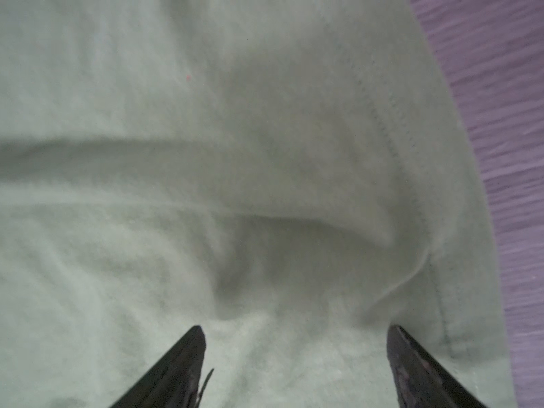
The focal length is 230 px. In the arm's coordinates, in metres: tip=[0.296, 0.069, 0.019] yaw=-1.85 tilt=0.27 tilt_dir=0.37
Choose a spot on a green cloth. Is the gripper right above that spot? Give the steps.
Green cloth: at (232, 176)
Spot straight below the gripper: (301, 322)
Error right in the picture ~ -0.026 m
Error up in the picture ~ 0.060 m
Picture right, in the arm's axes = (cos(yaw), sin(yaw)) = (cos(-1.85), sin(-1.85)) = (-0.276, -0.961)
Picture up, in the arm's axes = (-sin(yaw), cos(yaw)) = (0.961, -0.276)
Move = error right * picture right + error up * picture up = -0.026 * (-0.276, -0.961) + 0.060 * (0.961, -0.276) = (0.065, 0.008) m
Target = tip + move = (0.296, 0.069) + (0.065, 0.008) = (0.361, 0.077) m
Length of the move = sqrt(0.065**2 + 0.008**2) = 0.065 m
Lined up (within 0.02 m)? 0.065 >= 0.02, so no
